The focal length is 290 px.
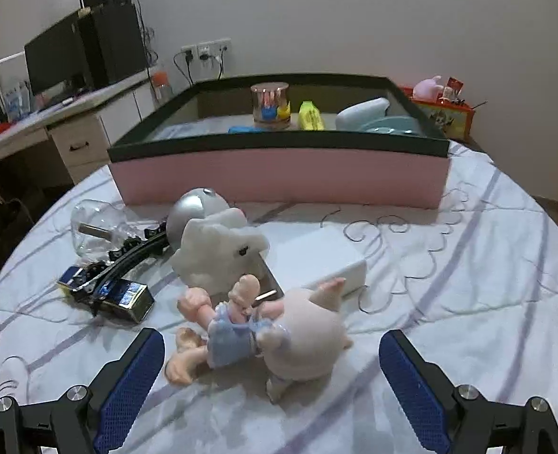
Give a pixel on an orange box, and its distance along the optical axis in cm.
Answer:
[446, 113], 97.9 cm

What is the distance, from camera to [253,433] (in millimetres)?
100

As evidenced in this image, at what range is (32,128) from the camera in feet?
2.796

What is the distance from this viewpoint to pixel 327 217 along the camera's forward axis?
0.680 ft

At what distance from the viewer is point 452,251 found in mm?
171

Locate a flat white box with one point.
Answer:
(318, 255)

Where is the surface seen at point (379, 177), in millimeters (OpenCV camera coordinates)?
(73, -37, 202)

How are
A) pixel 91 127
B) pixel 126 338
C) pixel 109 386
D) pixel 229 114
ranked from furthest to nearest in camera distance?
pixel 91 127, pixel 229 114, pixel 126 338, pixel 109 386

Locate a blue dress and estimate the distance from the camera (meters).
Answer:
[231,340], 0.108 meters

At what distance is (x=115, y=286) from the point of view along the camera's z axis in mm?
153

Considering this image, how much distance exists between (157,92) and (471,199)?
4.341ft

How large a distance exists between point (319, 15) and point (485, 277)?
4.115 feet

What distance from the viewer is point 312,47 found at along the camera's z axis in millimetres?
1095

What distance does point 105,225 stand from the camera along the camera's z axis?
0.190m

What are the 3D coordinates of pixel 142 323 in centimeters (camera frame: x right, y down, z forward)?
(-7.7, 5.4, 14.6)

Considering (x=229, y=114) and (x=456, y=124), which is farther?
(x=456, y=124)

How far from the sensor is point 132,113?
3.397ft

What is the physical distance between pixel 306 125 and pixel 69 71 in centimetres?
146.8

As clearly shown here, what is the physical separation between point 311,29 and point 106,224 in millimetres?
1226

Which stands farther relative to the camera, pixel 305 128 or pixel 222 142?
pixel 305 128
